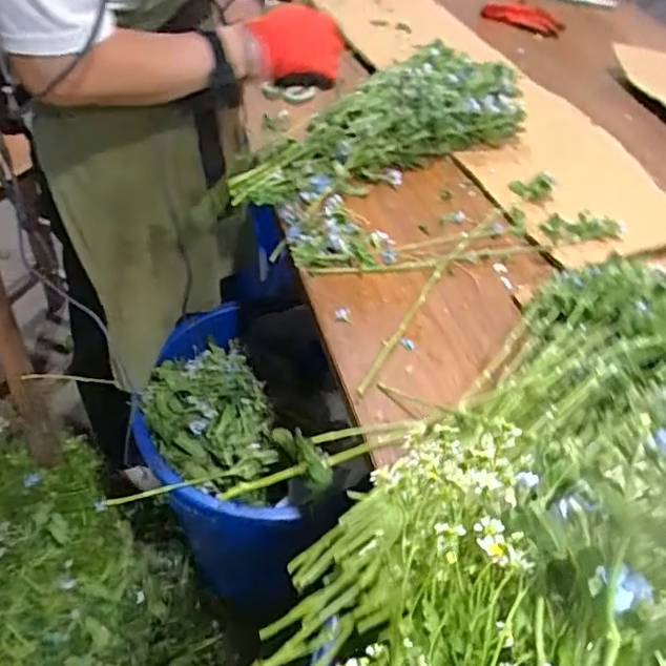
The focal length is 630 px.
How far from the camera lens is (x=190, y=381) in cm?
106.8

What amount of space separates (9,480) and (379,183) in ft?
3.263

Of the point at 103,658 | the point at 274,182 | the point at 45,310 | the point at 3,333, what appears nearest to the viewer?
the point at 274,182

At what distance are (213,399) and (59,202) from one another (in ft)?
1.265

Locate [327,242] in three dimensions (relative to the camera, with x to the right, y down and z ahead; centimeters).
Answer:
(-0.8, -13.1, 90.5)

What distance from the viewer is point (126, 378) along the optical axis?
1.015 metres

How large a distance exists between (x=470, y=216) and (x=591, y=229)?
18.5cm

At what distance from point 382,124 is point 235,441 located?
0.582 m

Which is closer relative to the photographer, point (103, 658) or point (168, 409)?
point (168, 409)

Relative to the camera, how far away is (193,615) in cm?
123.1

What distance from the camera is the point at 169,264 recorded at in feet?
3.148

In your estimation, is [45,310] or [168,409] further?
[45,310]

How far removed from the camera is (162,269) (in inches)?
37.98

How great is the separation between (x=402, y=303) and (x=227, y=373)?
0.373 metres

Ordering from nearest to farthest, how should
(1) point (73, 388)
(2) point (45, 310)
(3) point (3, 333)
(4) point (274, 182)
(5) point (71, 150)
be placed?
(5) point (71, 150) < (4) point (274, 182) < (3) point (3, 333) < (1) point (73, 388) < (2) point (45, 310)

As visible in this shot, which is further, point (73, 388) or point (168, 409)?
point (73, 388)

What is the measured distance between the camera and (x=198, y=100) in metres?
0.766

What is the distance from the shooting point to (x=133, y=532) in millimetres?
1332

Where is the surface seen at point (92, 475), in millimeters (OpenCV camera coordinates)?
(-552, 327, 1441)

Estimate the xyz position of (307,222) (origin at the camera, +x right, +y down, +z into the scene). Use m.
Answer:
(-0.038, -0.165, 0.935)

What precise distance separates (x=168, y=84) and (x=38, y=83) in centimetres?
13.2

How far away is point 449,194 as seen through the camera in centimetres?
104.0

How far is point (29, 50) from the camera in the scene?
633mm
